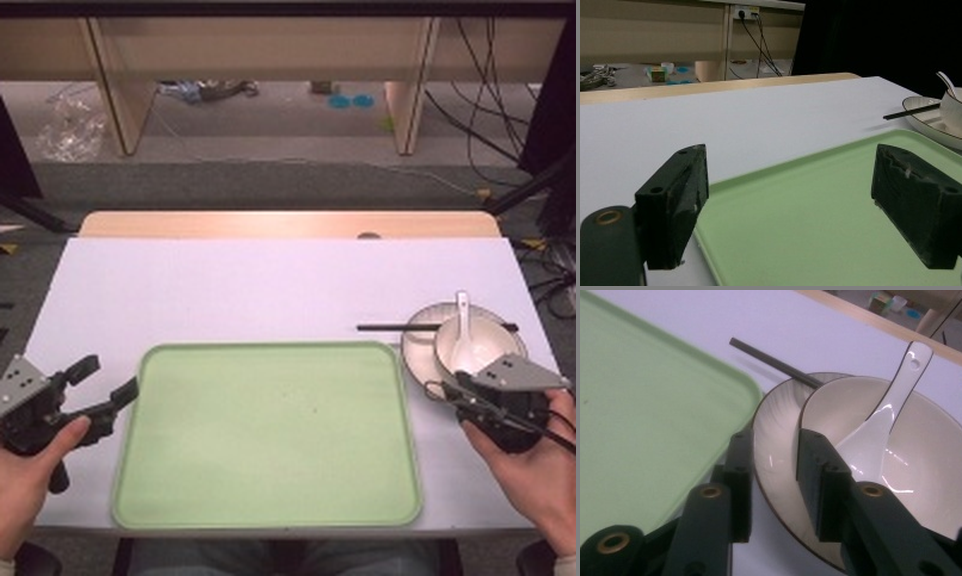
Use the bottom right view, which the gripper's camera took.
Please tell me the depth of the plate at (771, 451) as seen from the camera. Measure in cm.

Approximately 19.6 centimetres.

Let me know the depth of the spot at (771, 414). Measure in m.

The camera is 0.215 metres from the spot at (771, 414).

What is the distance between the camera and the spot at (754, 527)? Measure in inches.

Its depth is about 7.0 inches.

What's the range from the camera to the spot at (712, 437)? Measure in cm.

I'd say 21.0 centimetres.

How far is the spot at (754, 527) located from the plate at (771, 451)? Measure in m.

It comes to 0.056 metres.

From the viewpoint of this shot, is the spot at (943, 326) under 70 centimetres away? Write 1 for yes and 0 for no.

0

